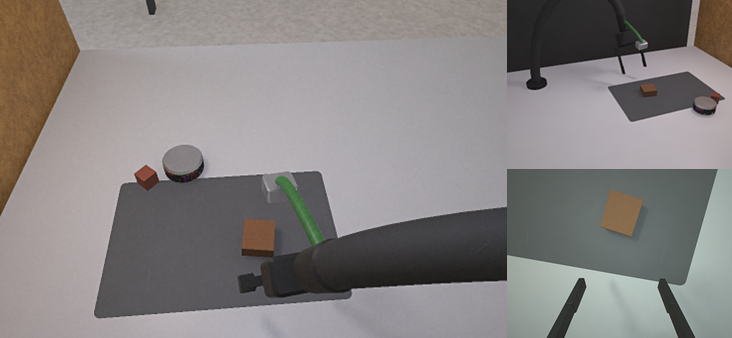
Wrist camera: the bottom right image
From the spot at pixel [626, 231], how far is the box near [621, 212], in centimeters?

3.1

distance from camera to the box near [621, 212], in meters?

0.161

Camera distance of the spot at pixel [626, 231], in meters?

0.164

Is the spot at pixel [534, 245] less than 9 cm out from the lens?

nope

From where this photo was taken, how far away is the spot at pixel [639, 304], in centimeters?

21.2

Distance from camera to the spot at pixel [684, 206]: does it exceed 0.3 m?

nope

